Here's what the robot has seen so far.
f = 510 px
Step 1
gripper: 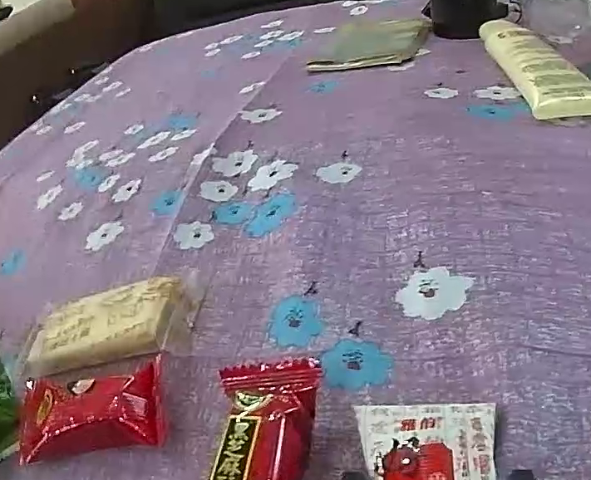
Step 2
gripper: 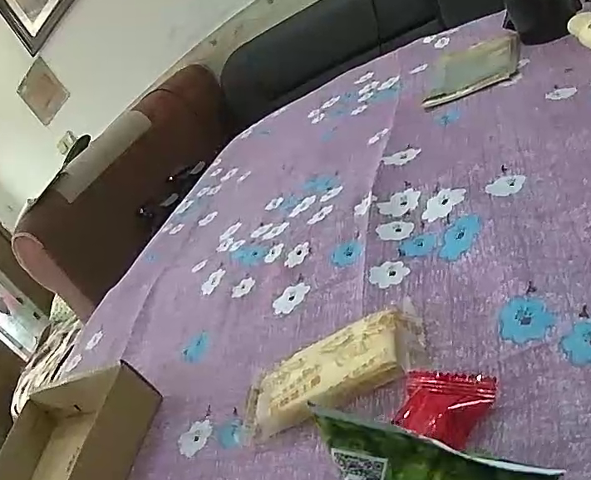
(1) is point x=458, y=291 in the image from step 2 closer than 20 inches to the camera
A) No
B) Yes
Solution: B
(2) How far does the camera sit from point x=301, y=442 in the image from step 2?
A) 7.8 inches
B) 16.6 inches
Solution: A
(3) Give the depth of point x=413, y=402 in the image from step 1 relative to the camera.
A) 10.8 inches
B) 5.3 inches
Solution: B
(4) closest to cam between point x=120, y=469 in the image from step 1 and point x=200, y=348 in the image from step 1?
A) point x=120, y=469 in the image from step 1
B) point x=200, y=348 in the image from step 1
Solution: A
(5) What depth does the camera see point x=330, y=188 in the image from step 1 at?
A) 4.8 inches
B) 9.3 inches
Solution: B
